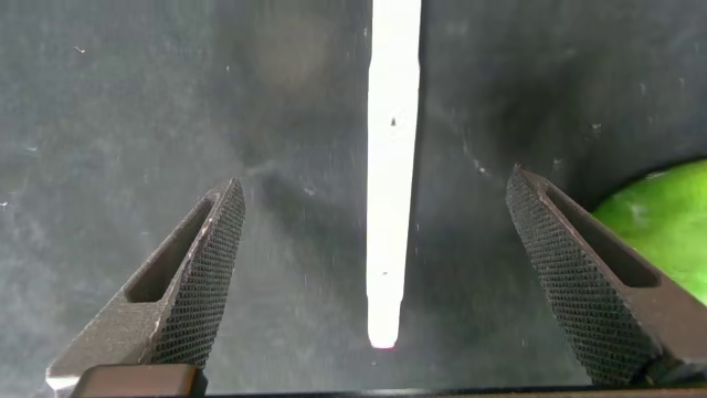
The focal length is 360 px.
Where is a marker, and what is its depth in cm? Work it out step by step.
Pixel: (391, 166)
Edges: (366, 173), (413, 174)
Size in the image = √((413 - 366)² + (174 - 173)²) = 47 px
True size ≈ 1.7 cm
Depth = focal length × true size / size in the image = 360 × 1.7 / 47 = 13.0 cm
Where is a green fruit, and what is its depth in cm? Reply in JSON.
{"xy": [663, 221], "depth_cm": 10.3}
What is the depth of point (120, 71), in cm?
12.4
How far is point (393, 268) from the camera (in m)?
0.152
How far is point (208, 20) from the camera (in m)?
0.115
